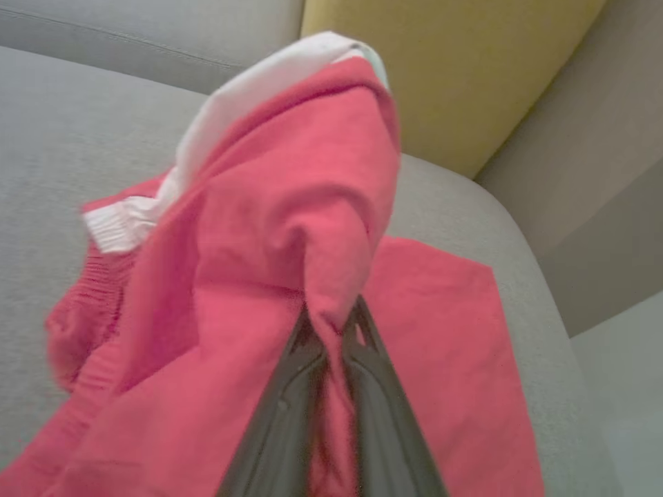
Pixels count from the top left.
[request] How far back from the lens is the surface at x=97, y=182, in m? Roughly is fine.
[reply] 0.23 meters.
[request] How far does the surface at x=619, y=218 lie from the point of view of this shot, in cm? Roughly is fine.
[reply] 36 centimeters.
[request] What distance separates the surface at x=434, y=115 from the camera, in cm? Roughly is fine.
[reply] 45 centimeters.
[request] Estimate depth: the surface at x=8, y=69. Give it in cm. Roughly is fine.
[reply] 29 centimeters.
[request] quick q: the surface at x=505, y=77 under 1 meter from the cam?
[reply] Yes.
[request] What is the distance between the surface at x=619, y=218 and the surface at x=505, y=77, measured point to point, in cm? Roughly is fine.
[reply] 21 centimeters.
